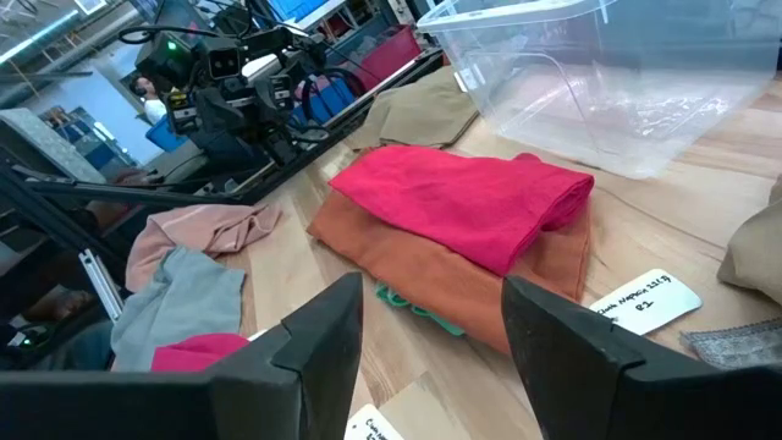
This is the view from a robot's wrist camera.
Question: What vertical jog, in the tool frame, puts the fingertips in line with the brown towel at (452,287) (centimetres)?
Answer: Shift 7.7 cm down.

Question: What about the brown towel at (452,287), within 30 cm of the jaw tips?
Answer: Yes.

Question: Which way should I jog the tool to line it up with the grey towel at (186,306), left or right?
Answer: Easy: left.

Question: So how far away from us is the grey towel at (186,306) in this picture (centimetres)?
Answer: Close to 45.8 cm.

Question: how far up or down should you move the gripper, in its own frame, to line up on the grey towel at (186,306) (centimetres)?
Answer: Roughly 19.7 cm down.

